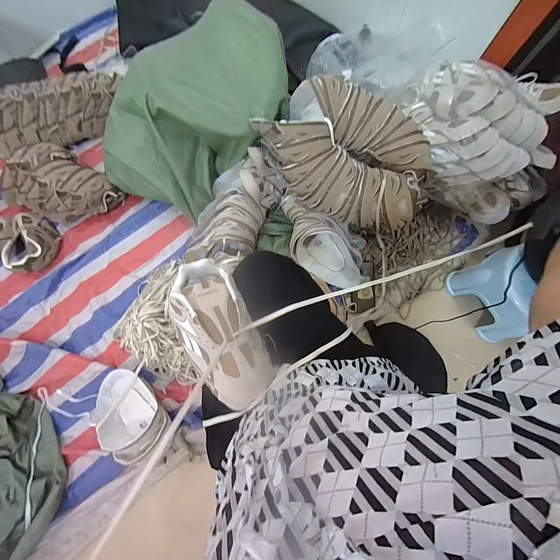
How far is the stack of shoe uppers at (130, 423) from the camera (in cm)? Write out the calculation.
Endpoints: (100, 386), (162, 436)
True span ≈ 22.9 cm
Apparent span = √((162 − 100)² + (436 − 386)²) = 80 px
Focal length ≈ 250 px
Depth = focal length × true span / apparent span = 250 × 22.9 / 80 = 71.6 cm
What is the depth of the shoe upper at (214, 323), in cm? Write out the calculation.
Endpoints: (183, 263), (251, 404)
True span ≈ 27.0 cm
Apparent span = √((251 − 183)² + (404 − 263)²) = 157 px
Depth = focal length × true span / apparent span = 250 × 27.0 / 157 = 43.0 cm
